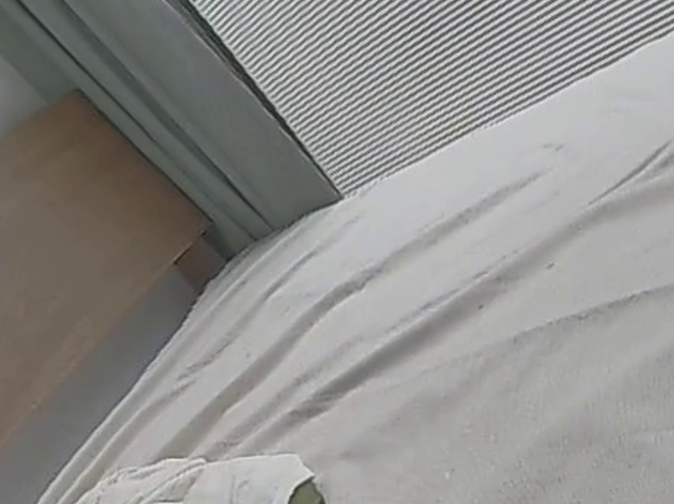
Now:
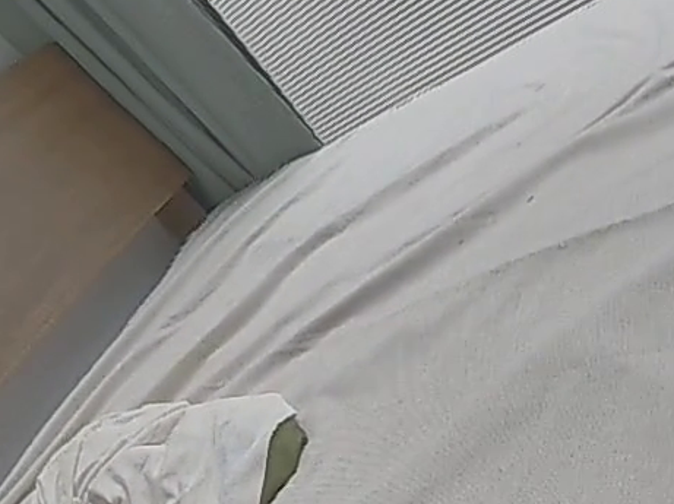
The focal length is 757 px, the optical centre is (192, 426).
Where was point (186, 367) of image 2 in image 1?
[202, 421]
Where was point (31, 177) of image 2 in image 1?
[51, 223]
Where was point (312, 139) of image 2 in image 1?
[330, 191]
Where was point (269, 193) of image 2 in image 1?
[288, 244]
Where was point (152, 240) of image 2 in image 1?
[170, 288]
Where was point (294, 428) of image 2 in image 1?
[312, 491]
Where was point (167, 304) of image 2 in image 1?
[184, 354]
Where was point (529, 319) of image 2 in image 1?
[550, 389]
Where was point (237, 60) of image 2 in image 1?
[257, 111]
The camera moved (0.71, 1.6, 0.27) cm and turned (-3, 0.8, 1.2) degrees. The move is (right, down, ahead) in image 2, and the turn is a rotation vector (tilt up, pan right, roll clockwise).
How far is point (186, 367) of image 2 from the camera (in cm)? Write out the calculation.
In image 1: (202, 421)
Lens distortion: small
Without the rotation = (202, 421) rotated by (3, -0.8, -1.2) degrees = (191, 381)
Disparity in y = 381 − 367 = 14 px
Pixels from centre = 381 − 426 = -45 px
Depth = (focal length × move down − pixels from centre × move ahead) / disparity = (757 × 1.6 − (-45) × 0.27) / 14 = (1211.2 − (-12.15)) / 14 = 1223.35 / 14 = 87.4 cm
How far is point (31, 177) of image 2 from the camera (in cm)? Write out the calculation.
In image 1: (51, 223)
Lens distortion: too large to triangulate
Depth ≈ 127.1 cm
